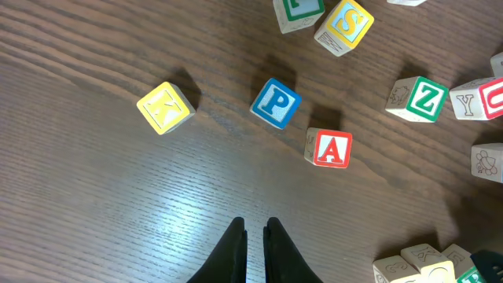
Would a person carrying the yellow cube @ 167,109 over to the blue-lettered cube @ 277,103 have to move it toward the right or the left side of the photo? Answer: right
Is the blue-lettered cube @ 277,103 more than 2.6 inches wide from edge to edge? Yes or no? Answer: no
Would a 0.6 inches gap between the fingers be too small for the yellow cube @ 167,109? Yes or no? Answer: yes
